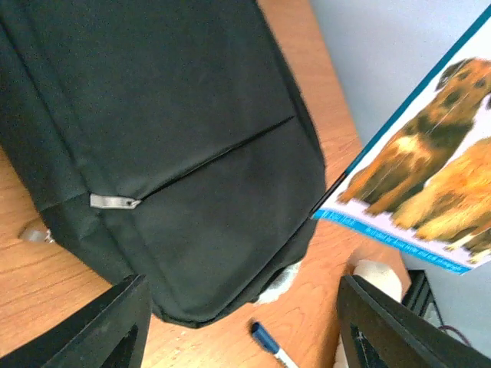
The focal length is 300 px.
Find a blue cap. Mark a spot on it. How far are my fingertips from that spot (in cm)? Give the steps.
Where the fingertips would meet: at (244, 293), depth ≈ 9.5 cm
Blue cap: at (261, 336), depth ≈ 31.3 cm
Ahead = object depth - fingertip depth = 31.3 - 9.5 = 21.8 cm
Right of the fingertips ≈ 2.0 cm
Down from the fingertips ≈ 12.5 cm
Distance = √(ahead² + right² + down²) = √(21.8² + 2.0² + 12.5²) = 25.2 cm
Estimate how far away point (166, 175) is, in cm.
23.4
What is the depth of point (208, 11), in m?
0.292
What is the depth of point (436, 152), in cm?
18.6
